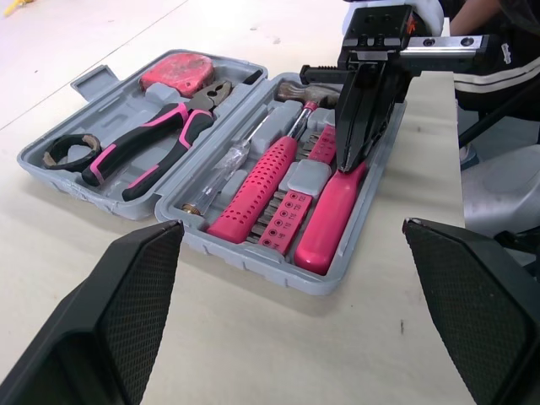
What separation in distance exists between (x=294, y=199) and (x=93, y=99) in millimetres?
203

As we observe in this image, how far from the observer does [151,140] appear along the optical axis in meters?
0.246

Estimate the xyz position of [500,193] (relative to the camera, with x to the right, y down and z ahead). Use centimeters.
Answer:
(23.8, -0.9, 33.4)

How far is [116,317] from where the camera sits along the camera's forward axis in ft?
0.198

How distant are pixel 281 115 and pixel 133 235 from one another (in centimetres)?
19.0

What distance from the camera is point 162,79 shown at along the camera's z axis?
0.980ft

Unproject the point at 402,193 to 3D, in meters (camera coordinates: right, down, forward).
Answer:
(0.083, -0.005, 0.205)

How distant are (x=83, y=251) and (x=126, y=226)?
0.093 ft

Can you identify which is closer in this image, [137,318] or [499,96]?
[137,318]

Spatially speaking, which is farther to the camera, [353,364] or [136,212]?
[136,212]

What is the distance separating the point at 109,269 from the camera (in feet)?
0.216

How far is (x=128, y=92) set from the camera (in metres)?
0.297

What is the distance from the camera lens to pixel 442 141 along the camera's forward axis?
23.8 centimetres

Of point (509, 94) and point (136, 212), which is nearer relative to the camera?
point (136, 212)

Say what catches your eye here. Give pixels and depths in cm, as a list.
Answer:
- bit holder [292,211]: 19.1 cm
- pink screwdriver [257,181]: 20.7 cm

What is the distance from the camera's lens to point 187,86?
0.290 m

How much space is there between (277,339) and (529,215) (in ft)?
0.985

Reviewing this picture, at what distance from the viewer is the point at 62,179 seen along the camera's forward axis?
0.708 ft
